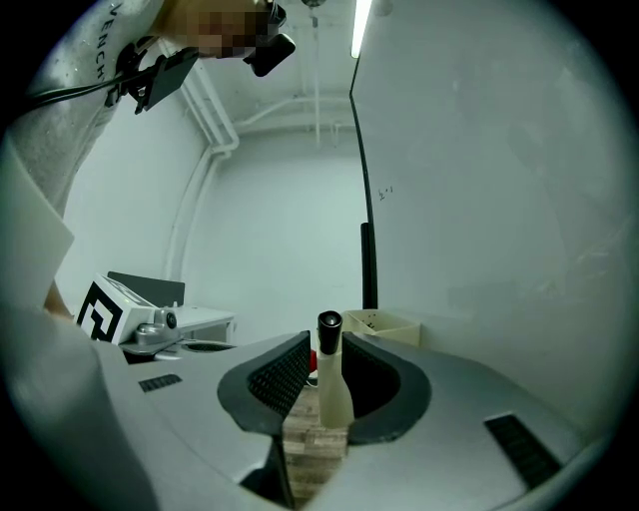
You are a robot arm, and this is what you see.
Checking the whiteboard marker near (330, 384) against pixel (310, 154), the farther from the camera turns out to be pixel (310, 154).
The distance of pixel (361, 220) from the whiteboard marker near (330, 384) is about six feet.
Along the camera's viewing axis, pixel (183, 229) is five feet out.
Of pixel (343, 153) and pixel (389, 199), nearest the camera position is pixel (389, 199).
